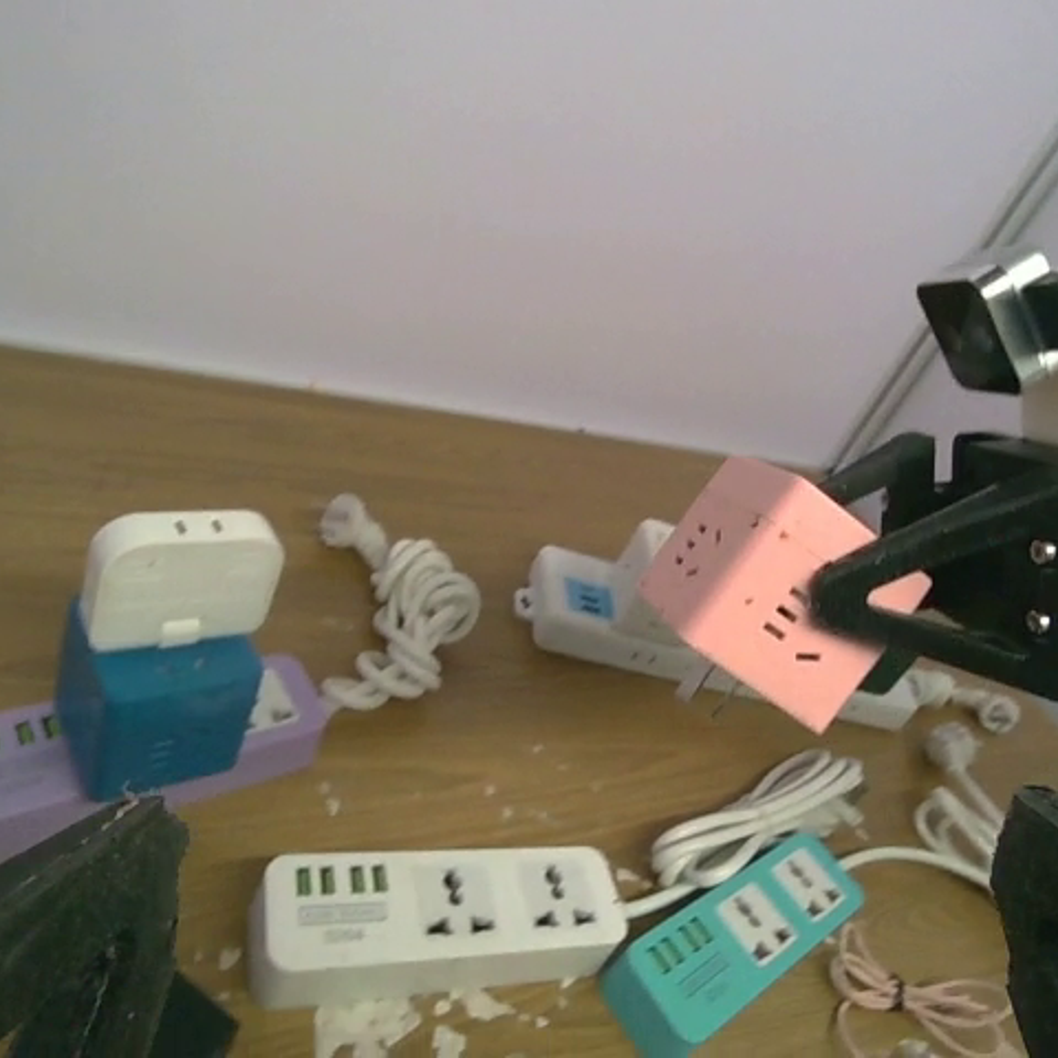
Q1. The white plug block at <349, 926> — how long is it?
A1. 16.0cm

